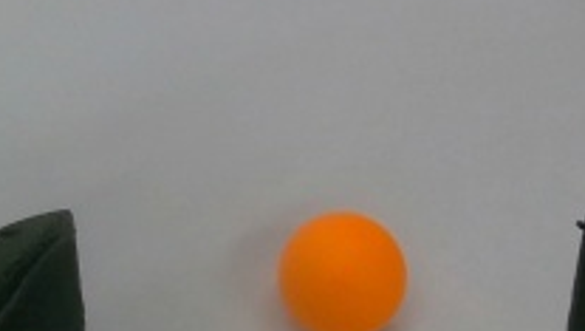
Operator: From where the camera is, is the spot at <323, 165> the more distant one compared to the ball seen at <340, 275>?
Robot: yes
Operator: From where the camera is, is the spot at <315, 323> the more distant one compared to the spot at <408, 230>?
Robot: no
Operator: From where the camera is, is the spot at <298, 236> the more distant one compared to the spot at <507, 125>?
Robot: no
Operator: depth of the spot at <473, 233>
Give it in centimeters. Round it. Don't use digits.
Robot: twenty-three centimetres
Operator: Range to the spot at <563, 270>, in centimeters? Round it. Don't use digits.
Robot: twenty-three centimetres
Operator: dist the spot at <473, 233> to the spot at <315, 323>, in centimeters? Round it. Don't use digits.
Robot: eight centimetres
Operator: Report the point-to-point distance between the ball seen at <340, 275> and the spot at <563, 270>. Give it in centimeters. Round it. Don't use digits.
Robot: ten centimetres
